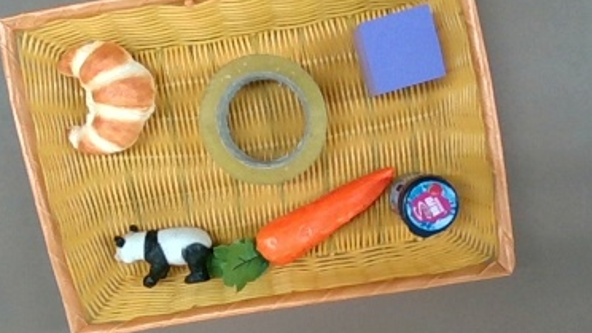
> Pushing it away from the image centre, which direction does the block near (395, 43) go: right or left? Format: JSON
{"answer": "right"}
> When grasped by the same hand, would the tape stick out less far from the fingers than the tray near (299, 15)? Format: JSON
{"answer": "yes"}
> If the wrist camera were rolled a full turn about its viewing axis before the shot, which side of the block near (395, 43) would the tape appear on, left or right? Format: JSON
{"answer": "left"}
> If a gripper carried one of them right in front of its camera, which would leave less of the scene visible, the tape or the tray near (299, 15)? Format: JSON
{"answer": "the tray"}
